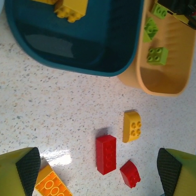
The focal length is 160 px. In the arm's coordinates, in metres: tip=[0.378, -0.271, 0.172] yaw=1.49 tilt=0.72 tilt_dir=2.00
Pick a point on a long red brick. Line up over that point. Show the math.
Long red brick: pixel (106, 154)
Spot straight below the gripper: (29, 109)
Offset right in the image ≈ 0.118 m
Offset up in the image ≈ -0.092 m
Image right, in the arm's axes = (cos(yaw), sin(yaw)) = (cos(1.49), sin(1.49)) = (0.081, 0.997)
Image up, in the arm's axes = (-sin(yaw), cos(yaw)) = (-0.997, 0.081)
Move = offset right × image right + offset up × image up = 0.118 × (0.081, 0.997) + (-0.092) × (-0.997, 0.081) = (0.101, 0.110) m
Target = tip + move = (0.378, -0.271) + (0.101, 0.110) = (0.479, -0.161) m
Length of the move = √(0.101² + 0.110²) = 0.149 m
Already lined up (within 0.02 m)? 0.149 ≥ 0.02, so no
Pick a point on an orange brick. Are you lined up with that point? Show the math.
Orange brick: pixel (51, 185)
Spot straight below the gripper: (29, 109)
Offset right in the image ≈ 0.018 m
Offset up in the image ≈ -0.112 m
Image right, in the arm's axes = (cos(yaw), sin(yaw)) = (cos(1.49), sin(1.49)) = (0.081, 0.997)
Image up, in the arm's axes = (-sin(yaw), cos(yaw)) = (-0.997, 0.081)
Move = offset right × image right + offset up × image up = 0.018 × (0.081, 0.997) + (-0.112) × (-0.997, 0.081) = (0.113, 0.009) m
Target = tip + move = (0.378, -0.271) + (0.113, 0.009) = (0.491, -0.262) m
Length of the move = √(0.113² + 0.009²) = 0.113 m
Lined up (within 0.02 m)? 0.113 ≥ 0.02, so no
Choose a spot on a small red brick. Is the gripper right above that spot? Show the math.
Small red brick: pixel (130, 173)
Spot straight below the gripper: (29, 109)
Offset right in the image ≈ 0.186 m
Offset up in the image ≈ -0.159 m
Image right, in the arm's axes = (cos(yaw), sin(yaw)) = (cos(1.49), sin(1.49)) = (0.081, 0.997)
Image up, in the arm's axes = (-sin(yaw), cos(yaw)) = (-0.997, 0.081)
Move = offset right × image right + offset up × image up = 0.186 × (0.081, 0.997) + (-0.159) × (-0.997, 0.081) = (0.174, 0.173) m
Target = tip + move = (0.378, -0.271) + (0.174, 0.173) = (0.552, -0.098) m
Length of the move = √(0.174² + 0.173²) = 0.245 m
Lined up (within 0.02 m)? 0.245 ≥ 0.02, so no
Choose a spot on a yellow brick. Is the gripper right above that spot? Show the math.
Yellow brick: pixel (132, 126)
Spot straight below the gripper: (29, 109)
Offset right in the image ≈ 0.182 m
Offset up in the image ≈ -0.053 m
Image right, in the arm's axes = (cos(yaw), sin(yaw)) = (cos(1.49), sin(1.49)) = (0.081, 0.997)
Image up, in the arm's axes = (-sin(yaw), cos(yaw)) = (-0.997, 0.081)
Move = offset right × image right + offset up × image up = 0.182 × (0.081, 0.997) + (-0.053) × (-0.997, 0.081) = (0.068, 0.177) m
Target = tip + move = (0.378, -0.271) + (0.068, 0.177) = (0.446, -0.094) m
Length of the move = √(0.068² + 0.177²) = 0.190 m
Lined up (within 0.02 m)? 0.190 ≥ 0.02, so no
